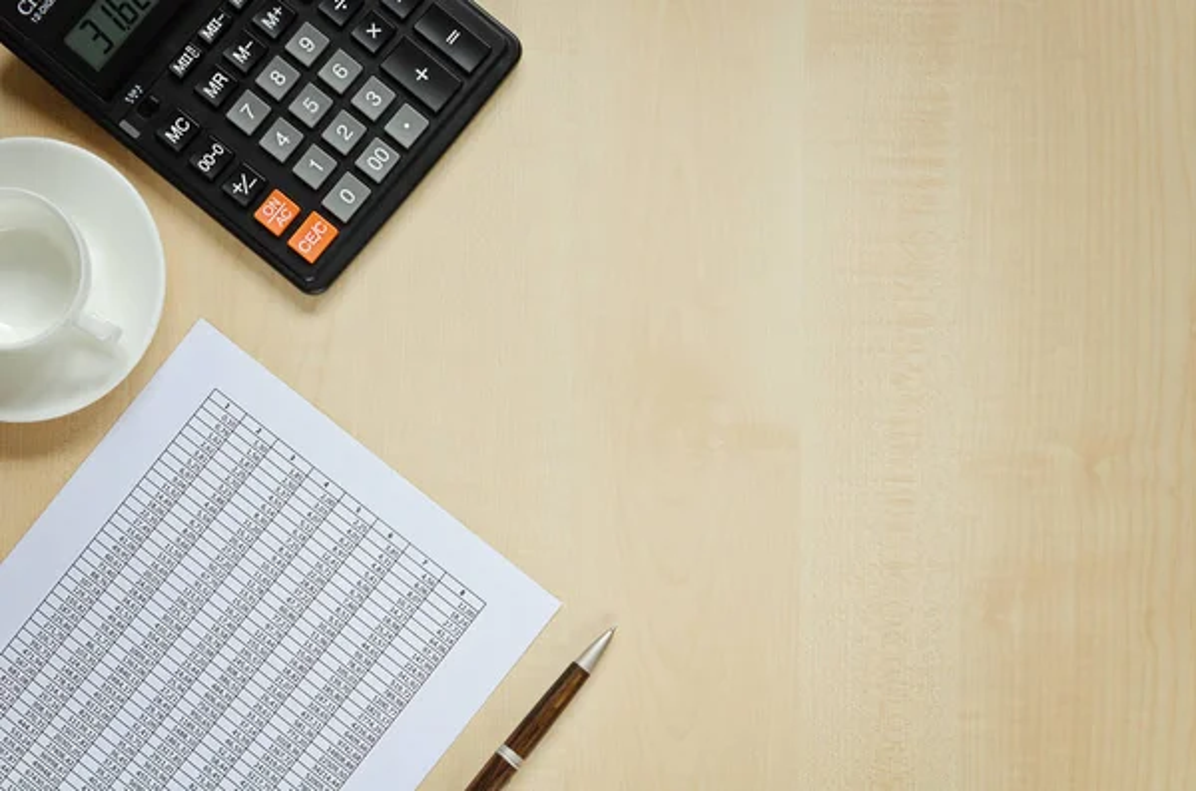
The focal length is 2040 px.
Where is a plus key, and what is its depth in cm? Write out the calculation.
Position in the image: (421, 74)
Endpoints: (393, 52), (449, 98)
Span in the image = √((449 − 393)² + (98 − 52)²) = 72 px
Real span ≈ 3.3 cm
Distance from the camera = focal length × real span ÷ span in the image = 2040 × 3.3 ÷ 72 = 93.5 cm
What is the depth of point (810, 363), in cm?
94.7
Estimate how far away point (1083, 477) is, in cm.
94.8
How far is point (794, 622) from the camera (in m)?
0.95
